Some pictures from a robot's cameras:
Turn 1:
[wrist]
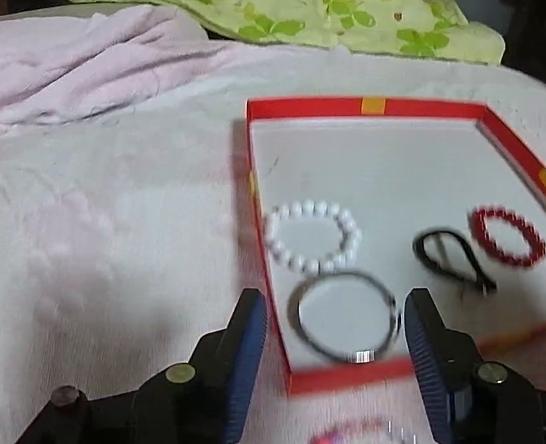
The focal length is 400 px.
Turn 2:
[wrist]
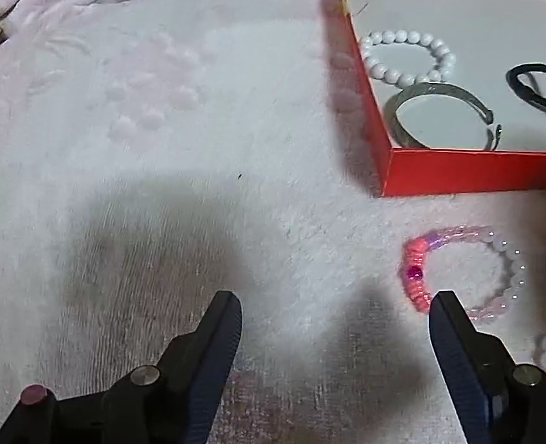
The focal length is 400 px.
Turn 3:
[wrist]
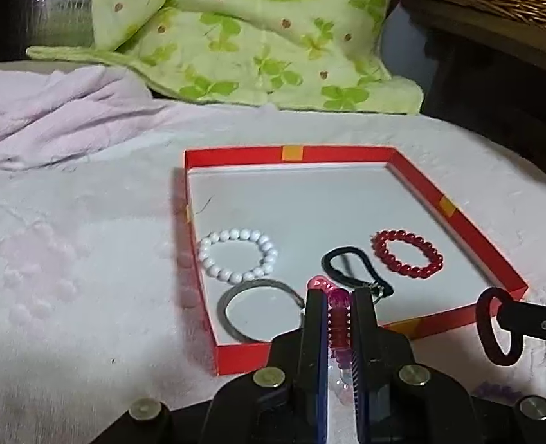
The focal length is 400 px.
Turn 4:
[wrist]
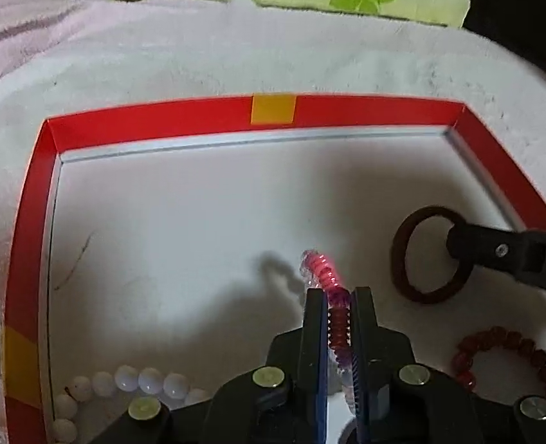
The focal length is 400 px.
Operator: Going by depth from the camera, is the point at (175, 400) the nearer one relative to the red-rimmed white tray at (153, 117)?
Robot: Yes.
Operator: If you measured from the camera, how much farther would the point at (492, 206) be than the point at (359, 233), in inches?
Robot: Approx. 1.2 inches.
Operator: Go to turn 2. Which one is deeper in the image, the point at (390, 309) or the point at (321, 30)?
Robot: The point at (321, 30).
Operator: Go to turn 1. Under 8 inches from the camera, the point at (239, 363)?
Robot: Yes.
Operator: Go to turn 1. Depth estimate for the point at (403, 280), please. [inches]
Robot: Approx. 9.6 inches.
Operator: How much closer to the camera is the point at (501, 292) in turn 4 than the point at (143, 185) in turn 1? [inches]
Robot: 5.2 inches.
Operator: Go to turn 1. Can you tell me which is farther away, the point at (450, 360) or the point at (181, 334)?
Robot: The point at (181, 334).
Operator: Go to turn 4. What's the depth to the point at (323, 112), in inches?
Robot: Approx. 8.8 inches.
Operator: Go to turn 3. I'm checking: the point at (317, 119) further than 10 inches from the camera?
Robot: Yes.
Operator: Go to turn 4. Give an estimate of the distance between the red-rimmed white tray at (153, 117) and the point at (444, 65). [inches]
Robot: Approx. 12.5 inches.
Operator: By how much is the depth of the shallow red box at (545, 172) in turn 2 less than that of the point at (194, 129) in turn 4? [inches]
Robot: 1.9 inches.
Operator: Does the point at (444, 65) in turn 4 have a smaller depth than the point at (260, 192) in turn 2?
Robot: No.
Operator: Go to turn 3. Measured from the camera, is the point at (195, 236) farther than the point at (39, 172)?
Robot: No.
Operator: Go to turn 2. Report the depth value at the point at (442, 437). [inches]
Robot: Approx. 4.8 inches.
